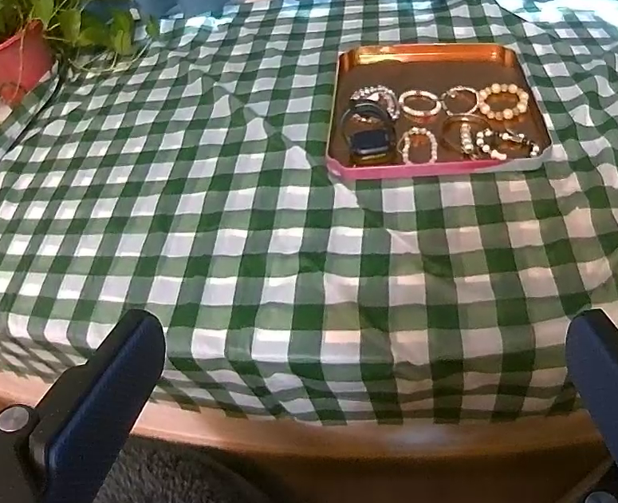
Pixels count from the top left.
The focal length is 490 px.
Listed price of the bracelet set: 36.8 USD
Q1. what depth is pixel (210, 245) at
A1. approximately 19.7 in

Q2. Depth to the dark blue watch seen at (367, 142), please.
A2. approximately 21.1 in

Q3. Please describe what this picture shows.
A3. The picture shows a table covered with a checked cloth, on which a tray of bracelets and a watch rests, with a leafy potted plant at the upper left and two dark gripper fingers in the foreground.

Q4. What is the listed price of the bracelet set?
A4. 36.8 USD

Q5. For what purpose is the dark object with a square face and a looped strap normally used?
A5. Telling the time

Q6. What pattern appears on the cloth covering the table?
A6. The cloth has a green and white checked pattern.

